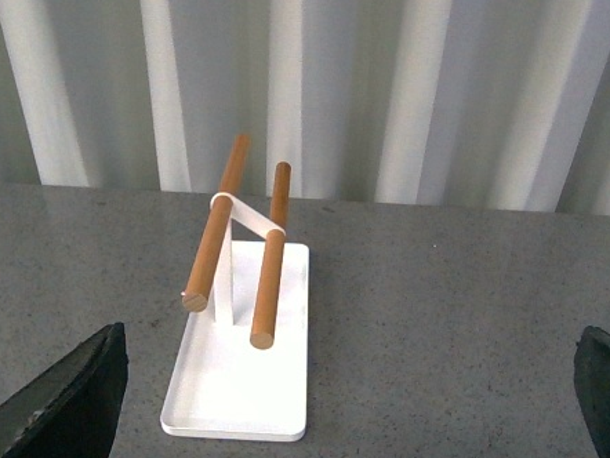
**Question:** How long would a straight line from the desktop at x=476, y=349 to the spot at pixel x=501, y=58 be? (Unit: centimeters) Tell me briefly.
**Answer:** Roughly 35.7 centimeters.

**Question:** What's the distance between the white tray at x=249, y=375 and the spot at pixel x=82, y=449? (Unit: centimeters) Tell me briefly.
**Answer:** Looks like 37.8 centimeters.

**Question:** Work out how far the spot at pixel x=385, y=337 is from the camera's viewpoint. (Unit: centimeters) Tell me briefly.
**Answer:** It's roughly 50.0 centimeters from the lens.

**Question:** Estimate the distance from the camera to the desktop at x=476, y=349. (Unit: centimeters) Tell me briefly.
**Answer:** Close to 49.3 centimeters.

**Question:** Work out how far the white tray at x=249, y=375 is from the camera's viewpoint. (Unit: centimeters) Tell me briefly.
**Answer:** It's roughly 44.9 centimeters from the lens.

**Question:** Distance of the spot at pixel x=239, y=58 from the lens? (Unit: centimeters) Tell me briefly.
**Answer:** That's 65.5 centimeters.

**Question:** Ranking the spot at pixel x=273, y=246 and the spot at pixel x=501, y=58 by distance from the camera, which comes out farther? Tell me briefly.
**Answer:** The more distant is the spot at pixel x=501, y=58.

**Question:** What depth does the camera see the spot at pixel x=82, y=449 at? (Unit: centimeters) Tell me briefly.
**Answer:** 8.2 centimeters from the camera.

